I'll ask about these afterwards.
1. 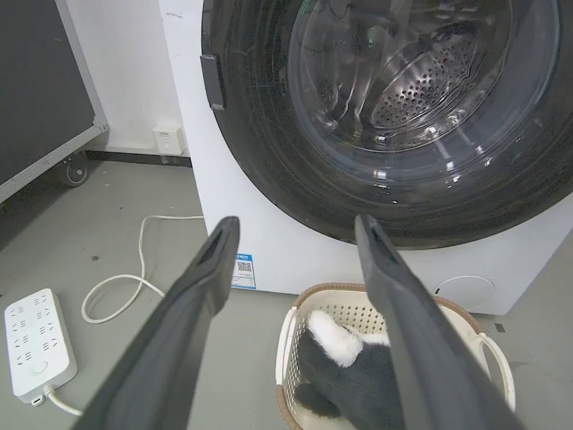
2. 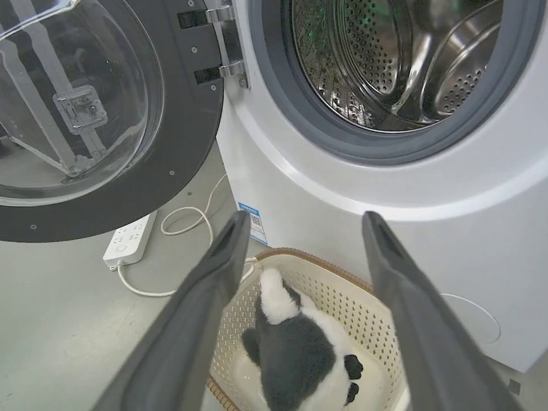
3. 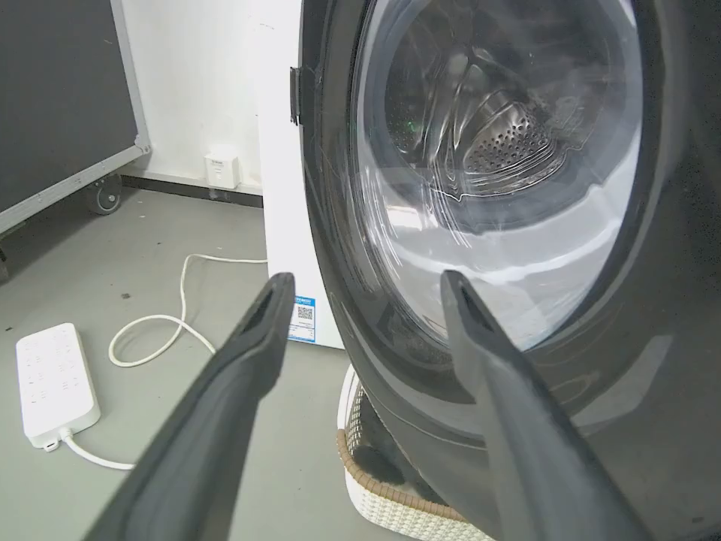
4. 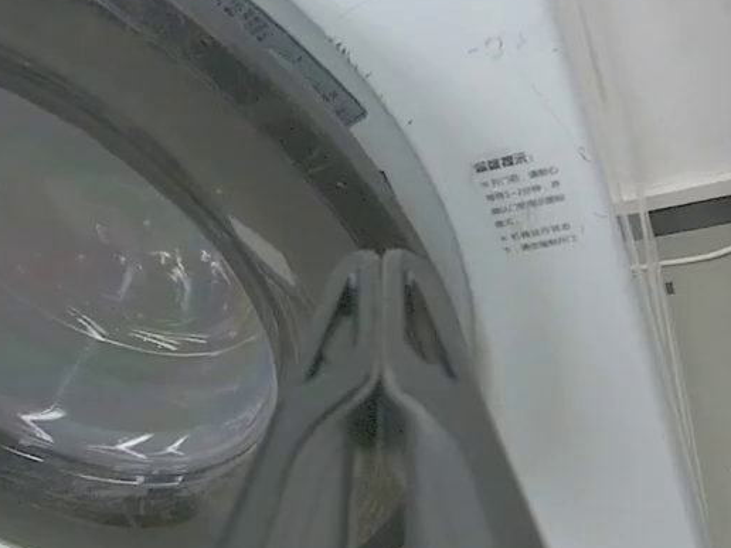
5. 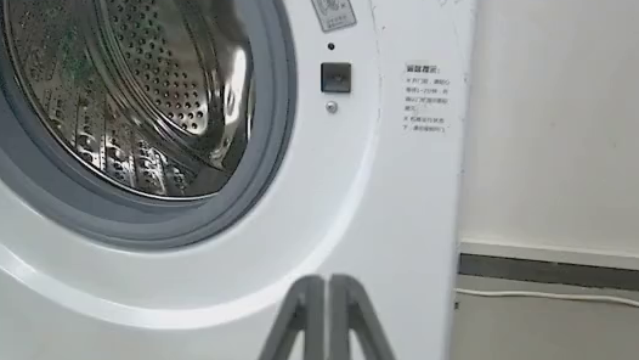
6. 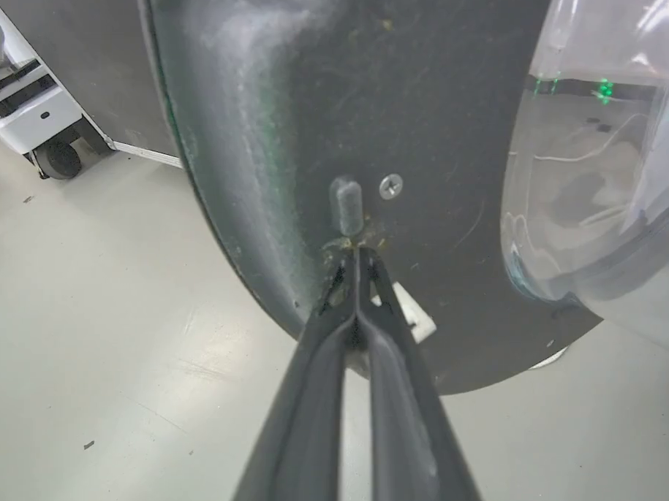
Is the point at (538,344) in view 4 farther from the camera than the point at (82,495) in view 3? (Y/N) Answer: N
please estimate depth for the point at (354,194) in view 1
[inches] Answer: 16.5
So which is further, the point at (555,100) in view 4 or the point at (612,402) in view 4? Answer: point at (612,402) in view 4
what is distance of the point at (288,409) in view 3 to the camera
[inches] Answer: 24.4
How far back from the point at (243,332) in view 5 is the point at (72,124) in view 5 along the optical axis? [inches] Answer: 5.5
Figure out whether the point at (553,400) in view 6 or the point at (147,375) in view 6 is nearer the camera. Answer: point at (553,400) in view 6
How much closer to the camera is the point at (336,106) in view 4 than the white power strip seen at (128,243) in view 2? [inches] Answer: 22.8
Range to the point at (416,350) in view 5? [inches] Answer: 19.7
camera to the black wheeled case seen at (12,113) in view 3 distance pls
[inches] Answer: 28.6
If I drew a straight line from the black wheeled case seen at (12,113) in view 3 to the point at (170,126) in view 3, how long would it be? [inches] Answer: 16.5
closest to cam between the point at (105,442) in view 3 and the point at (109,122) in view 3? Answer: point at (105,442) in view 3
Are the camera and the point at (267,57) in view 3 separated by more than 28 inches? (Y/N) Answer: N
